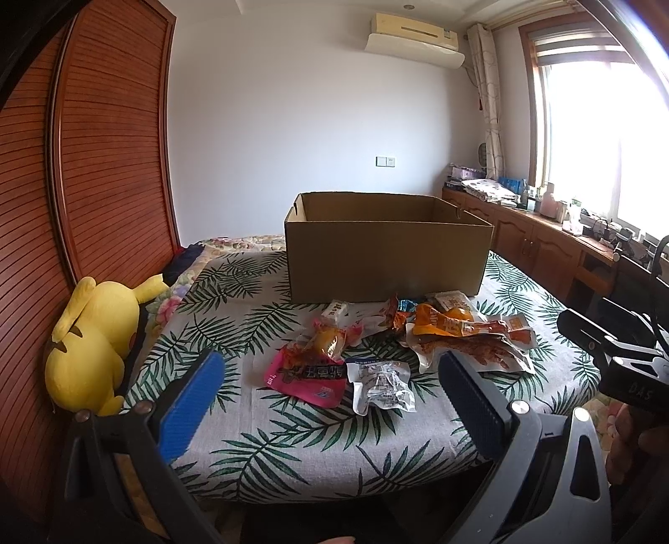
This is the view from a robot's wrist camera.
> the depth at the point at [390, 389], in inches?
8.3 inches, roughly.
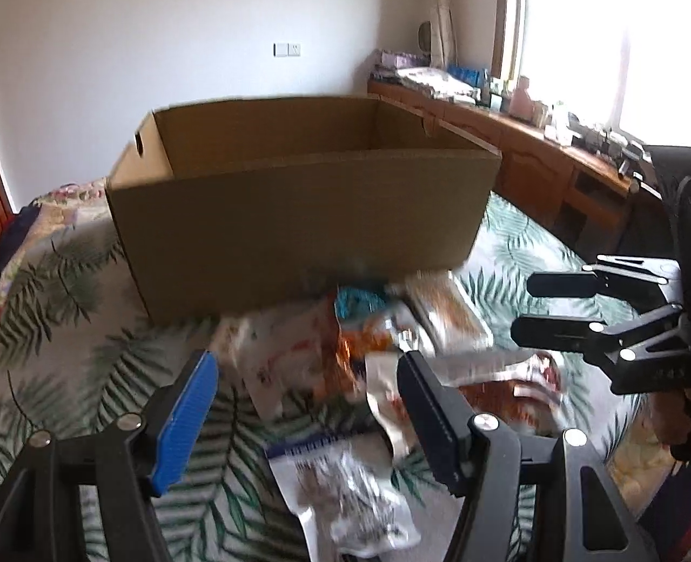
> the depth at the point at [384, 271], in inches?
11.3 inches, roughly.
